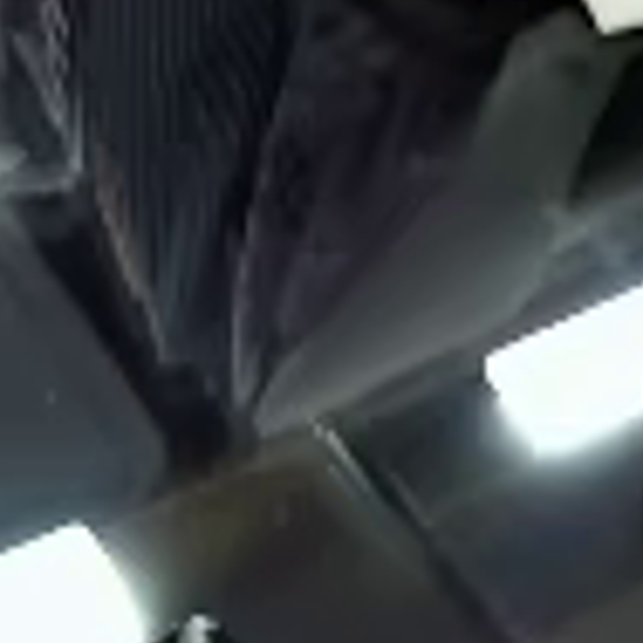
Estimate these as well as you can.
the surface at (386, 249) compared to the surface at (365, 564), nearer ... The surface at (365, 564).
the surface at (475, 345) distance from viewpoint ... 761 mm.
camera depth of the surface at (10, 591) ... 603 mm.
closer to camera (the surface at (85, 106) vs the surface at (434, 591)) ... The surface at (434, 591).
the surface at (167, 133) depth ... 783 mm.
Euclidean distance the surface at (386, 249) to the surface at (10, 591) ... 267 mm.
